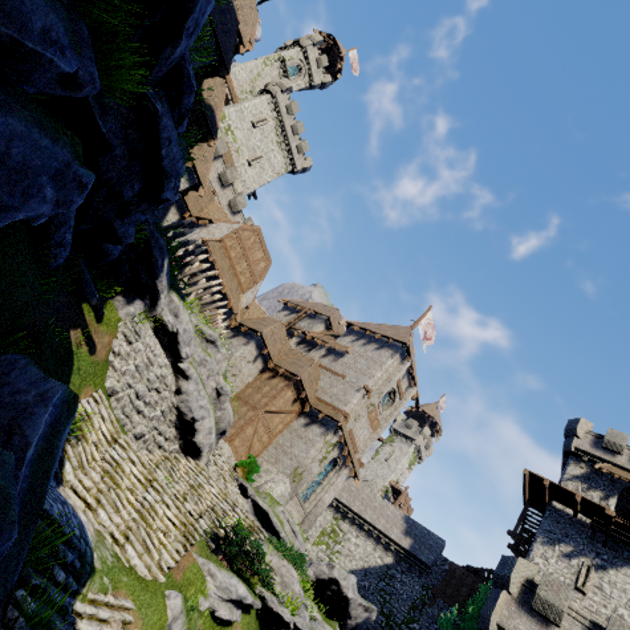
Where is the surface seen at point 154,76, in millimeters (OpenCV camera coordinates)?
(-3010, -4495, 7603)

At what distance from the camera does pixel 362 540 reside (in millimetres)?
41462

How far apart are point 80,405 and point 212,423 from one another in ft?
24.2

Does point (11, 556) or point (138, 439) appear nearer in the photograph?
point (11, 556)

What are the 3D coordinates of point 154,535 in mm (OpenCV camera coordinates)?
(-4408, 5975, 12514)

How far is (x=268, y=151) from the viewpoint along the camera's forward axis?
51.8 m

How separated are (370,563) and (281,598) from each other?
87.5 feet

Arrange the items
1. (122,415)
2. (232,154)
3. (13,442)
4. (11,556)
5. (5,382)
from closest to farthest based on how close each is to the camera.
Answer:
(11,556), (13,442), (5,382), (122,415), (232,154)

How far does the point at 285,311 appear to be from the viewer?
1755 inches

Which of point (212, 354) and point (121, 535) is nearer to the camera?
point (121, 535)

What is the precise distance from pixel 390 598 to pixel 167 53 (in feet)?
137

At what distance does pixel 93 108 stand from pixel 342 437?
27837 mm

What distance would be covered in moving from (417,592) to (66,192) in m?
41.2

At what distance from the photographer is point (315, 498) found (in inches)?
1249

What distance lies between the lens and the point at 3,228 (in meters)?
7.60

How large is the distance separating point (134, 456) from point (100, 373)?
2.97 m

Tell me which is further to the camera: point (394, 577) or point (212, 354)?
point (394, 577)

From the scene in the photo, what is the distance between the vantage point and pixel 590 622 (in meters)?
21.9

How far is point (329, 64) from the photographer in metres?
62.5

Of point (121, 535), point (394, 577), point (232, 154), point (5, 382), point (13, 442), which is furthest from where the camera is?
point (232, 154)

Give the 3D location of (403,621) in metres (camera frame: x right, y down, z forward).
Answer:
(7.03, 23.78, 35.90)

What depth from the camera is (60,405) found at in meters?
6.96

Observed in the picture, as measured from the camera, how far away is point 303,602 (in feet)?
61.9
